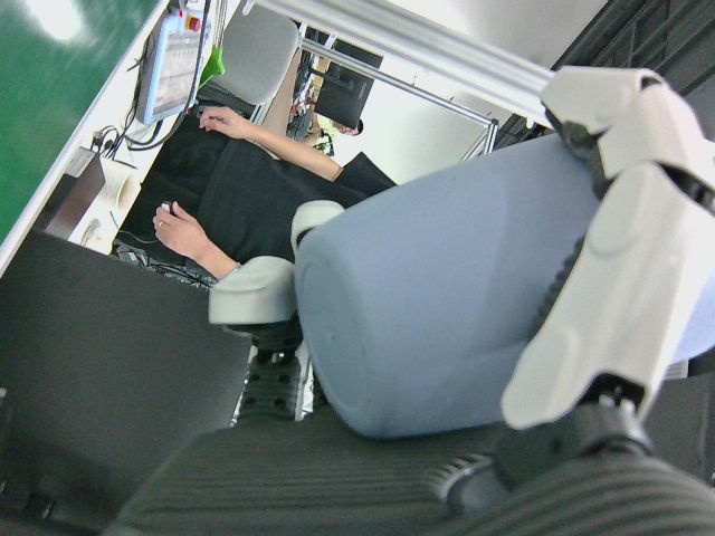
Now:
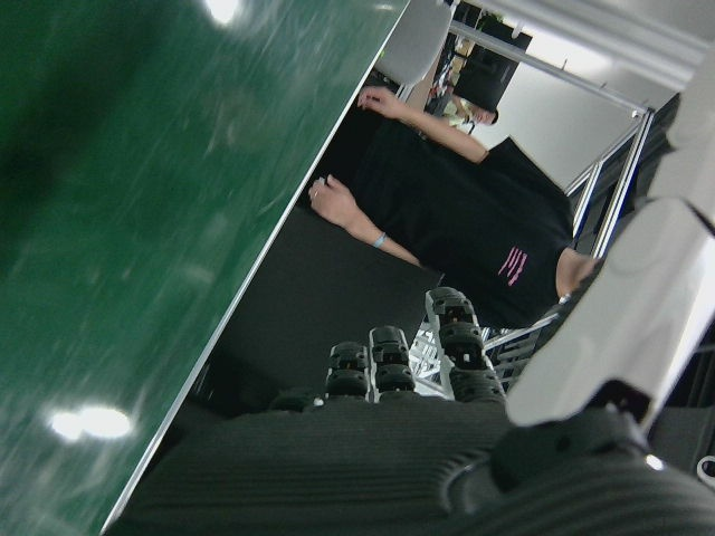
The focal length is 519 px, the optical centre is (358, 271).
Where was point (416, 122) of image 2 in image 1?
[264, 141]
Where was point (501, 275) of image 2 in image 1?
hidden
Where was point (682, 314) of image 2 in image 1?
on the gripper
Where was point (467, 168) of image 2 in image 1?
[322, 186]
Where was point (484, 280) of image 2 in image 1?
hidden
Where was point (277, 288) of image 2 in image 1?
[80, 348]
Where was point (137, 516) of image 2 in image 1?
on the gripper
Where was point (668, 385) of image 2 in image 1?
on the gripper
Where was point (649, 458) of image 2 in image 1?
on the gripper
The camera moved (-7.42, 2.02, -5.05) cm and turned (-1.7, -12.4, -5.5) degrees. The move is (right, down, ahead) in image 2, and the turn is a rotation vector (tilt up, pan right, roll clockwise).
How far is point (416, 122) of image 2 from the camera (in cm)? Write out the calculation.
Same point in image 1: (264, 141)
Lens distortion: small
Without the rotation = (264, 141) rotated by (1.7, 12.4, 5.5) degrees = (390, 123)
Parallax in x = 390 - 416 = -26 px
Pixels from centre = 390 - 358 = 32 px
Depth = (focal length * move right - pixels from centre * move ahead) / parallax = (519 * (-7.42) - 32 * (-5.05)) / (-26) = (-3850.98 - (-161.6)) / (-26) = -3689.38 / (-26) = 141.9 cm
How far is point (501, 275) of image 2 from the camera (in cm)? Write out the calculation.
Same point in image 1: hidden, so can't triangulate
Depth by eye ~ 136.1 cm
